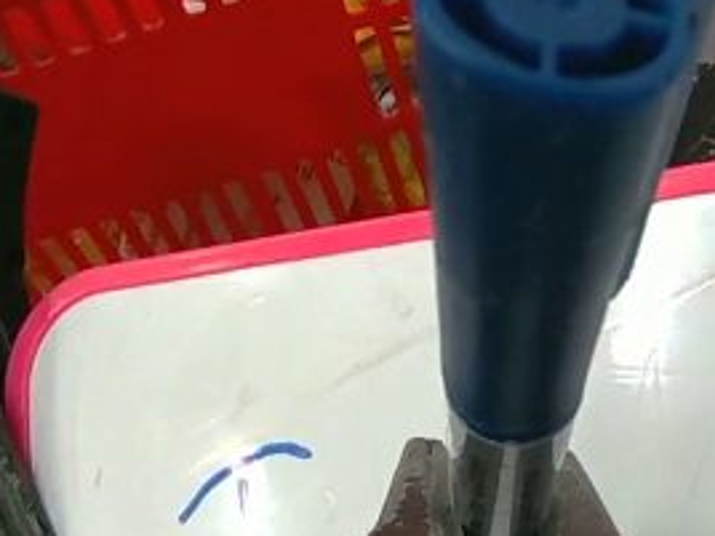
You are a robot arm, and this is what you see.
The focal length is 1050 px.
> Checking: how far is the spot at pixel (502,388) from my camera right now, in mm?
73 mm
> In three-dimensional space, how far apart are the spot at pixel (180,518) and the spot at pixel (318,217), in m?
0.293 m
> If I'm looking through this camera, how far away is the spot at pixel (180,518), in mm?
220 mm
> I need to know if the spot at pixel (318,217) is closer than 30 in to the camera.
yes
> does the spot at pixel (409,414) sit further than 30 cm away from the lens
no
